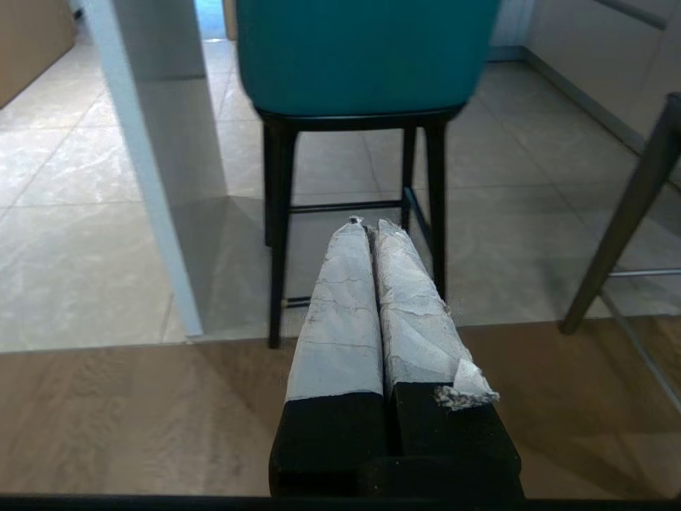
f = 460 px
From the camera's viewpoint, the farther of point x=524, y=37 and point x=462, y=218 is point x=524, y=37.
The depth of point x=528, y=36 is 2.48 meters.
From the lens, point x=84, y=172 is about 1.67 meters away.
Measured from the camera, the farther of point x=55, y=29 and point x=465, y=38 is point x=55, y=29.
